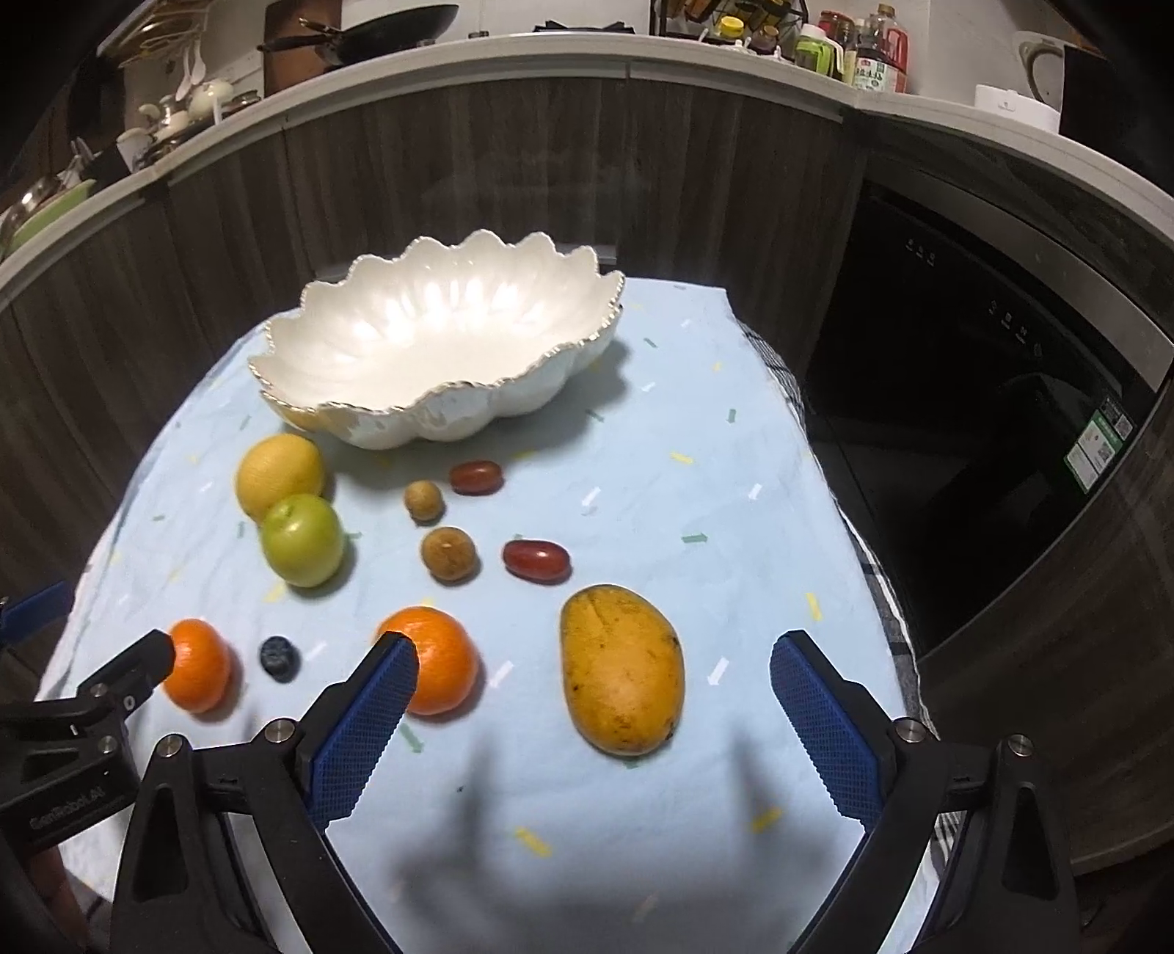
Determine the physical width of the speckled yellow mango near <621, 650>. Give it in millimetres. 46 millimetres.
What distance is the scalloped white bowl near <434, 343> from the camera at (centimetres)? 35.5 centimetres.
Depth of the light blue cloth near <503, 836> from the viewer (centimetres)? 13.9 centimetres.
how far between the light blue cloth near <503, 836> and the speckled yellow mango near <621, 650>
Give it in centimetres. 9.0 centimetres.
